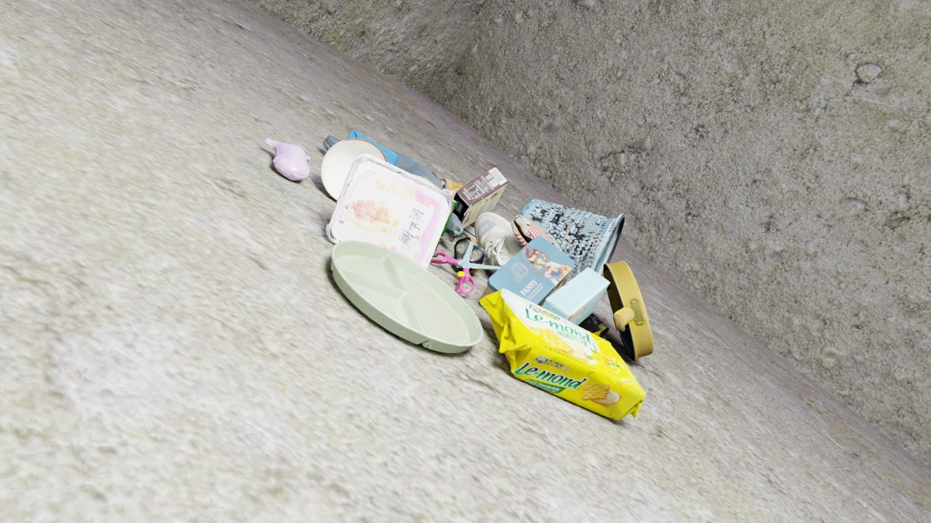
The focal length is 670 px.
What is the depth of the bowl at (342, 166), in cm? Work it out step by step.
Edge pixels: (325, 190), (377, 147)
Actual span: about 11.6 cm
Apparent span = sqrt((377 - 325)^2 + (190 - 147)^2) = 67 px
Depth = focal length * actual span / apparent span = 670 * 11.6 / 67 = 116.0 cm
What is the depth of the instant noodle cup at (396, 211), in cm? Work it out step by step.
Edge pixels: (340, 192), (441, 235)
Actual span: about 16.4 cm
Apparent span = sqrt((441 - 340)^2 + (235 - 192)^2) = 110 px
Depth = focal length * actual span / apparent span = 670 * 16.4 / 110 = 99.9 cm
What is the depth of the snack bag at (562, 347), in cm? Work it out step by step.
Edge pixels: (488, 314), (645, 393)
Actual span: about 25.4 cm
Apparent span = sqrt((645 - 488)^2 + (393 - 314)^2) = 176 px
Depth = focal length * actual span / apparent span = 670 * 25.4 / 176 = 96.7 cm
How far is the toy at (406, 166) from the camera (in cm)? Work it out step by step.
Edge pixels: (326, 137), (462, 230)
Actual span: about 32.1 cm
Apparent span = sqrt((462 - 326)^2 + (230 - 137)^2) = 165 px
Depth = focal length * actual span / apparent span = 670 * 32.1 / 165 = 130.3 cm
